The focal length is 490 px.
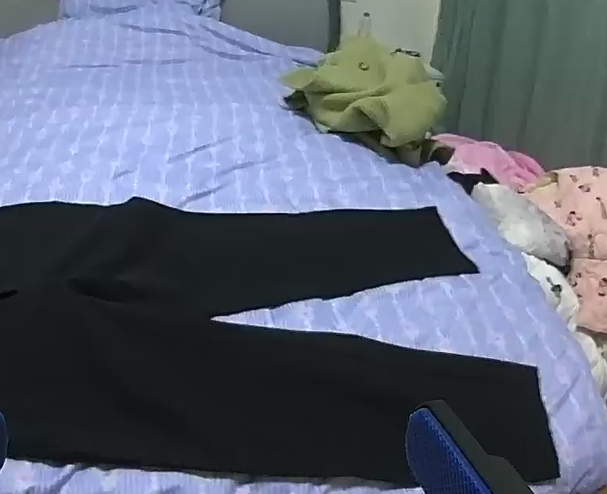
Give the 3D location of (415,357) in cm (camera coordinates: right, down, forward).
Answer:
(15.8, 15.0, 64.8)

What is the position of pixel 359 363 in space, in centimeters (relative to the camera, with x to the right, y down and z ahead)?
(7.5, 14.9, 61.7)

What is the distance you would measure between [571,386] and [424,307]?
0.284 metres

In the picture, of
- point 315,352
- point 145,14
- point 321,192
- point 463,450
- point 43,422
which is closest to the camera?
point 463,450

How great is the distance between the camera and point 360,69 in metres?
1.316

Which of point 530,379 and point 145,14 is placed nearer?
point 530,379

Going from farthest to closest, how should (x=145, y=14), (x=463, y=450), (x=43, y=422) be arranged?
(x=145, y=14) → (x=43, y=422) → (x=463, y=450)

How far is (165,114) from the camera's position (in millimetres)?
1159

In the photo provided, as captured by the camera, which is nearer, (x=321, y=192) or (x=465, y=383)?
(x=465, y=383)

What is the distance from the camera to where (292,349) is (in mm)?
609

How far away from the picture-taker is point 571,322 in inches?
37.06

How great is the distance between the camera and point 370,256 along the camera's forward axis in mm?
819

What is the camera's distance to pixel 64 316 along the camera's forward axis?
21.75 inches

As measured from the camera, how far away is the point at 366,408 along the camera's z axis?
57.4 cm

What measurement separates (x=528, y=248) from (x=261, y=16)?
1.540 m

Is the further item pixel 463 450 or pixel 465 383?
pixel 465 383

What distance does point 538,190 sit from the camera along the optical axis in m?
1.293

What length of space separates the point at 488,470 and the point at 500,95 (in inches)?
84.52

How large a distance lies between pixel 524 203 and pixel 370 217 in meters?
0.440

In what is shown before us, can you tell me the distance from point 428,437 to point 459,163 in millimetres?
1226

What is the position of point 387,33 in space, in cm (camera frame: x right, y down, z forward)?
(50.0, -115.2, 245.4)

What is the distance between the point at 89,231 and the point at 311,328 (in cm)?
37.6

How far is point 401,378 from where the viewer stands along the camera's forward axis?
0.616 m
